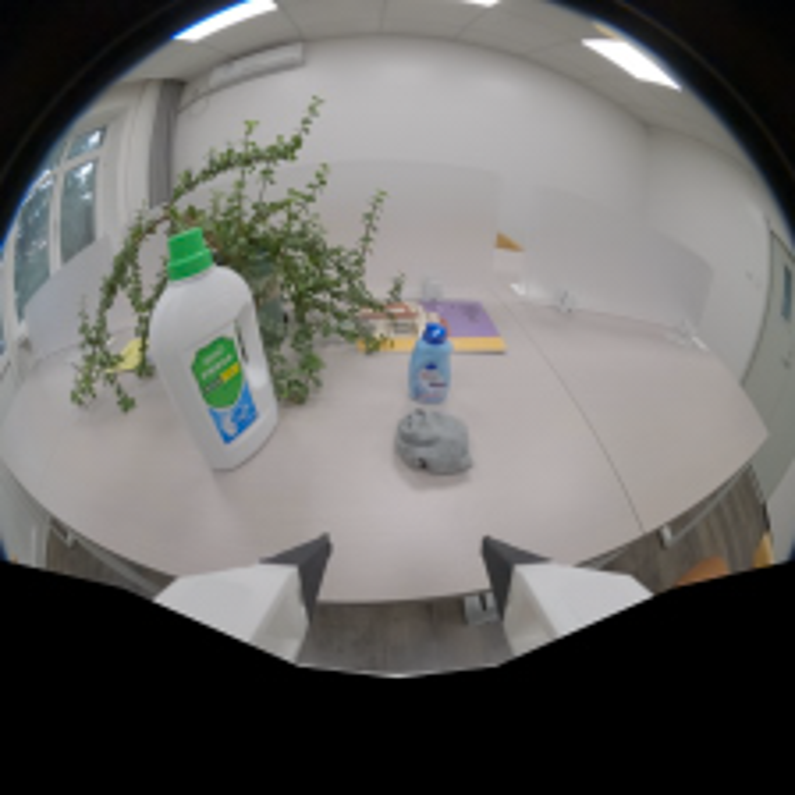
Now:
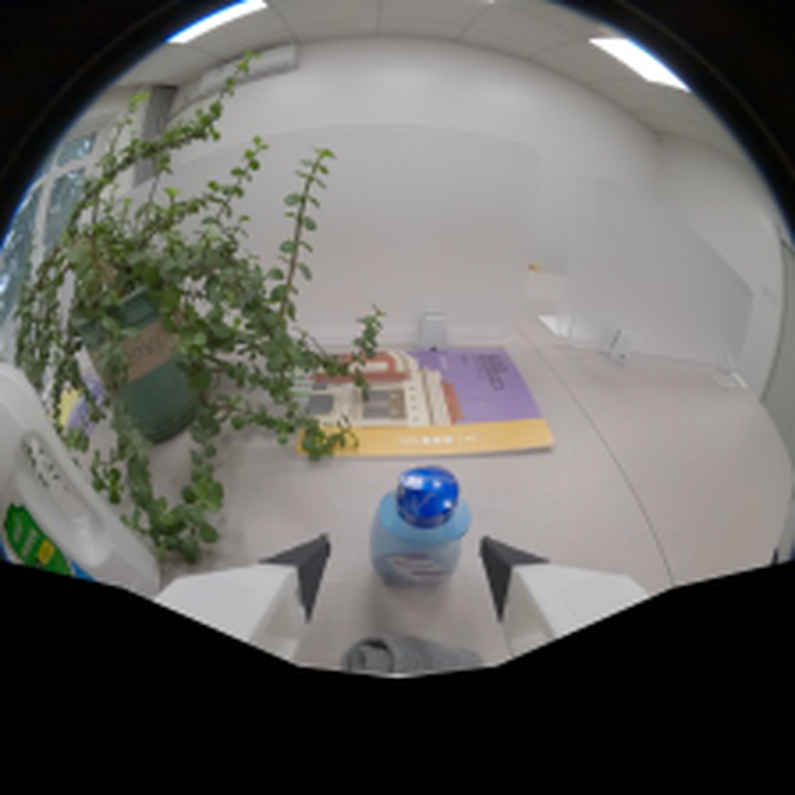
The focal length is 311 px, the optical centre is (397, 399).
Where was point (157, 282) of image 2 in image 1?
[276, 250]
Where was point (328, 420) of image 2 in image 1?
[373, 336]
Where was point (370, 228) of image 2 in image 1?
[394, 225]
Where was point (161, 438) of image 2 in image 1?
hidden
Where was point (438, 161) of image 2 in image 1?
[436, 183]
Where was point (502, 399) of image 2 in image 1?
[475, 327]
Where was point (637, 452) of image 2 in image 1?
[567, 361]
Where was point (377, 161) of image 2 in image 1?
[399, 183]
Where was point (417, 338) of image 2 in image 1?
[422, 295]
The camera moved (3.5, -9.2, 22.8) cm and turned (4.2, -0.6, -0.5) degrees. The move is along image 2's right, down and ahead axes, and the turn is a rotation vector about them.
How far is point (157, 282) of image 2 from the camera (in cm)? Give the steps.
Same point in image 1: (276, 250)
Lens distortion: too large to triangulate
Depth by eye ≈ 19.7 cm
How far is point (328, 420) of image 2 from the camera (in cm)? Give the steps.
Same point in image 1: (373, 336)
Lens distortion: small
Without the rotation = (373, 336) rotated by (-4.2, 0.6, 0.5) degrees = (377, 359)
Shift in y = 359 − 420 = -61 px
Pixels from centre = 359 − 399 = -40 px
Depth = (focal length × move down − pixels from centre × move ahead) ÷ shift = (311 × (-9.2) − (-40) × 22.8) ÷ (-61) = (-2861.2 − (-912)) ÷ (-61) = -1949.2 ÷ (-61) = 32.0 cm
